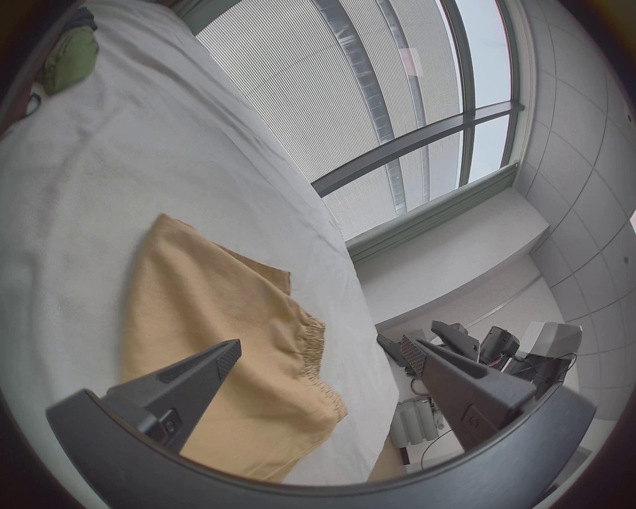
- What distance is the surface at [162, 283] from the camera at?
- about 4.0 inches
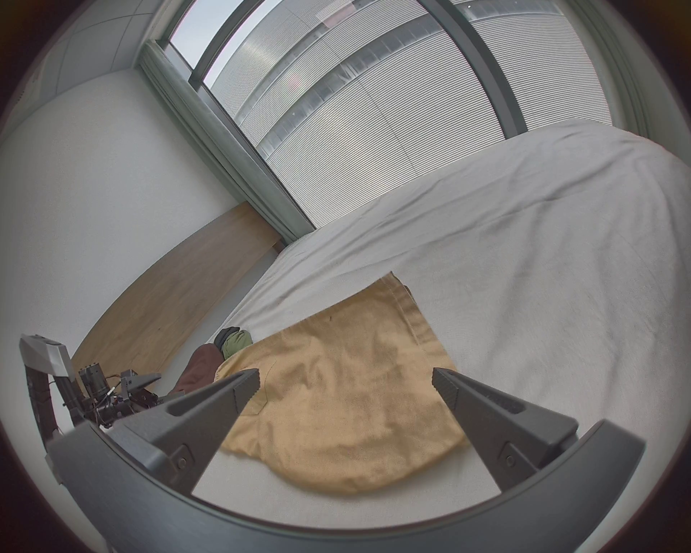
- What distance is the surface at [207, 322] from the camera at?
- about 32.9 inches
